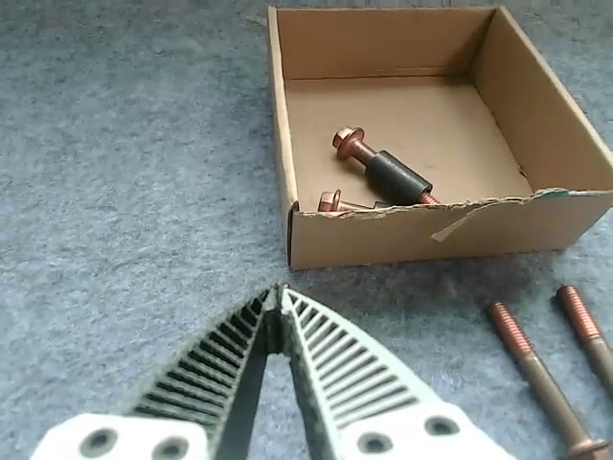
the depth at the point at <254, 204> (centimeters)? Roughly is fine. ~24 centimeters
Length of the straight line joining the point at <303, 217> and the point at <573, 425> (centimeters)? Roughly is fine. ~13 centimeters
camera distance: the point at <303, 217> less than the point at <139, 431>? nope
How far away does the point at <175, 189> sit from the point where this was shot (centimeters)? Roughly is fine. ~24 centimeters
Report the depth difference of the point at <380, 111> with respect to the point at <305, 252>. (in centimeters) Roughly is fine. ~8 centimeters
In this picture, how far from the camera is the point at <573, 425> (centimeters)? Roughly is fine. ~17 centimeters
